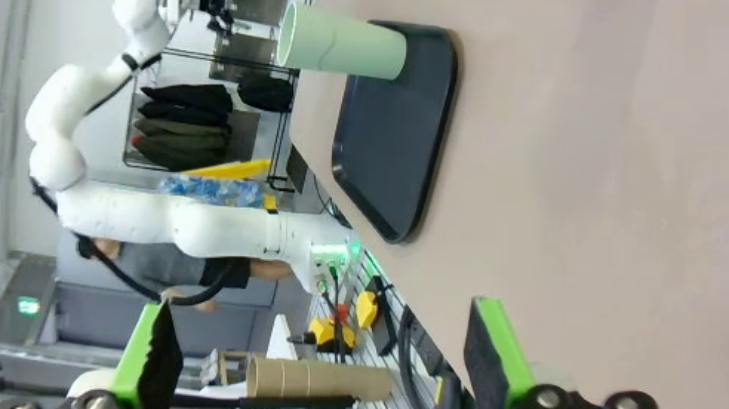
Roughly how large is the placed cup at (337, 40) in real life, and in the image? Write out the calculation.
Actual size ~ 16.8 cm
Endpoints: (280, 33), (405, 49)
Size in the image = sqrt((405 - 280)**2 + (49 - 33)**2) = 126 px
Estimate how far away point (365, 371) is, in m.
0.909
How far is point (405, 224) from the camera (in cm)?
63.1
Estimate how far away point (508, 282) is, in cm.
43.0
